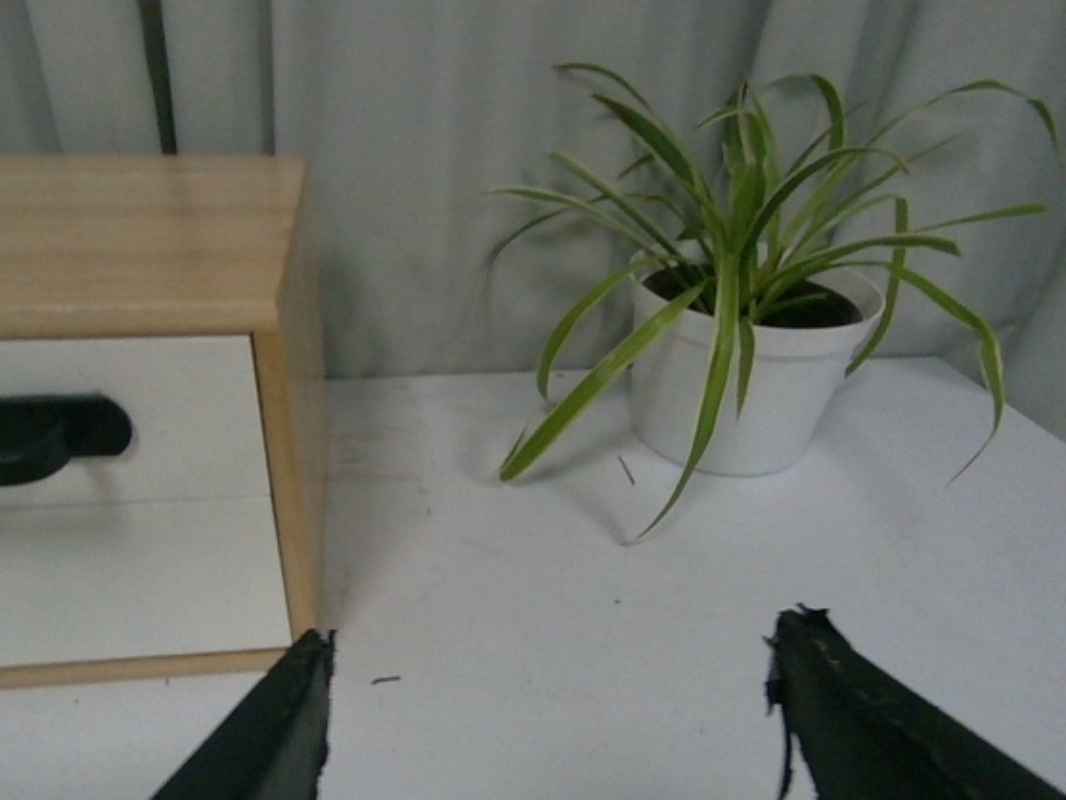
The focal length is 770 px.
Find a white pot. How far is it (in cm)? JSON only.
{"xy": [800, 360], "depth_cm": 52.0}
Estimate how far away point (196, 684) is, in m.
0.405
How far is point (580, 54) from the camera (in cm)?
54.6
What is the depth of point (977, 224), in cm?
65.1
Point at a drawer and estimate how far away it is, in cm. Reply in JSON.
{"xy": [188, 389], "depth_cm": 30.7}
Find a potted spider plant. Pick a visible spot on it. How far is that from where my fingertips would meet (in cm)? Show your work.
Where the fingertips would meet: at (514, 636), depth ≈ 10.0 cm
Potted spider plant: at (749, 351), depth ≈ 45.7 cm
Ahead = object depth - fingertip depth = 45.7 - 10.0 = 35.7 cm
Right of the fingertips ≈ 16.9 cm
Down from the fingertips ≈ -9.1 cm
Distance = √(ahead² + right² + down²) = √(35.7² + 16.9² + (-9.1)²) = 40.5 cm
